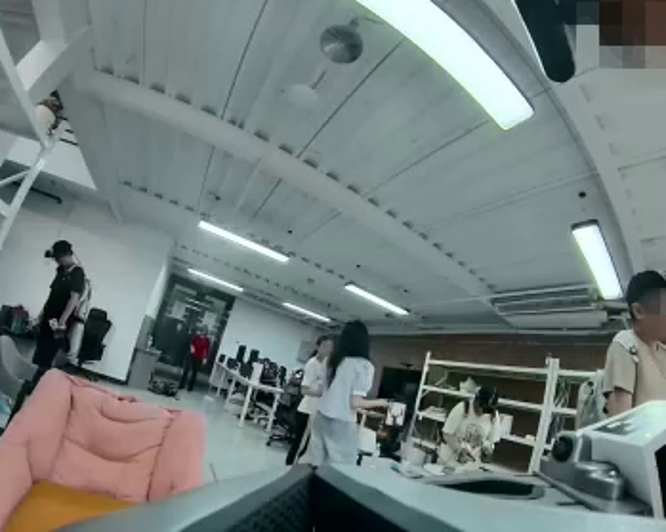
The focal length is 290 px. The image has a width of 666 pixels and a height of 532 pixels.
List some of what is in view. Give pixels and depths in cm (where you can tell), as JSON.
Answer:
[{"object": "cushion", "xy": [33, 519]}, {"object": "armchair", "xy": [94, 428], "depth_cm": 69.4}]

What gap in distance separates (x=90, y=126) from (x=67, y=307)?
1814 mm

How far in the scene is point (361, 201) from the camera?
288.6cm

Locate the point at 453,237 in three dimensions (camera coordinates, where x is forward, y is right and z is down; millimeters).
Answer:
(3094, 1301, -339)

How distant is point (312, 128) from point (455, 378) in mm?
4193

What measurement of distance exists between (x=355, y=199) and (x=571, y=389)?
3.459 meters

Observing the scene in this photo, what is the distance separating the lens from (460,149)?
81.08 inches

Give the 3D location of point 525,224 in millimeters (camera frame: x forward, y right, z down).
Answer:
(2494, 1783, -450)

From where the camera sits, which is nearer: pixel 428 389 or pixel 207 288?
pixel 428 389

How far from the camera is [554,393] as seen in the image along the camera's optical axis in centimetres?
269.9

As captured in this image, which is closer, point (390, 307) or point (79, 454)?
point (79, 454)

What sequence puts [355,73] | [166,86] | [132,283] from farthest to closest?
[132,283] > [166,86] > [355,73]

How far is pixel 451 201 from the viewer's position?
2602 mm

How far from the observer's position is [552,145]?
1.712 meters

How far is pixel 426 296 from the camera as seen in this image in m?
4.755

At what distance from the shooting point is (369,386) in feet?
6.169

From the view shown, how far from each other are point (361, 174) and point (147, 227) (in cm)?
406.4

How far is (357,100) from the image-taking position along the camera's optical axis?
6.331 ft
